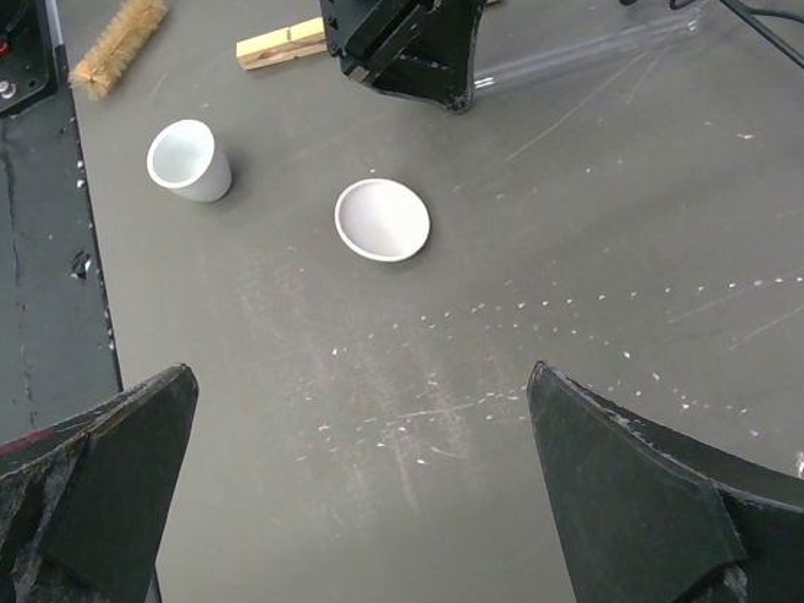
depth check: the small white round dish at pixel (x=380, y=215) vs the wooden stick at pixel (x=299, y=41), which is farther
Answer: the wooden stick
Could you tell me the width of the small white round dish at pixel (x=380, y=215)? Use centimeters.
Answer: 5.2 cm
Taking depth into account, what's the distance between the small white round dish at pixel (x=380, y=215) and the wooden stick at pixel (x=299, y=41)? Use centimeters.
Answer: 14.2 cm
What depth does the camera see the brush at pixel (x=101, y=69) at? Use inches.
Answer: 16.2 in
